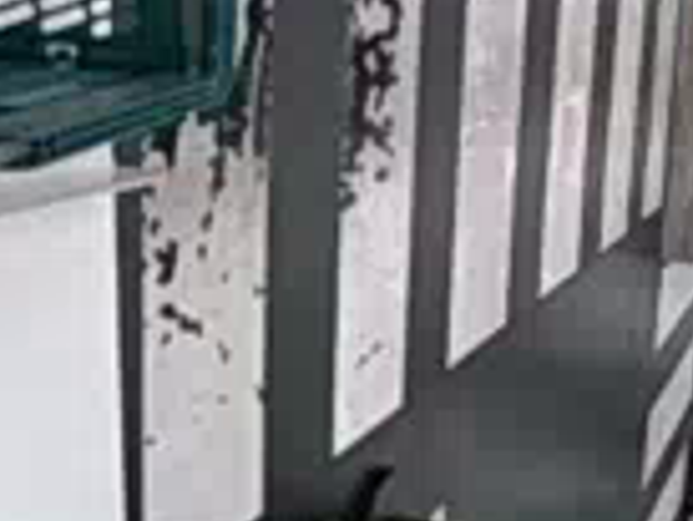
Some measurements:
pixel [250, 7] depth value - 85.6 in.
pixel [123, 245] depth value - 76.3 in.
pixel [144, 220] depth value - 77.9 in.
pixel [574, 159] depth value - 174.0 in.
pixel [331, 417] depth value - 107.9 in.
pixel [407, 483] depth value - 127.1 in.
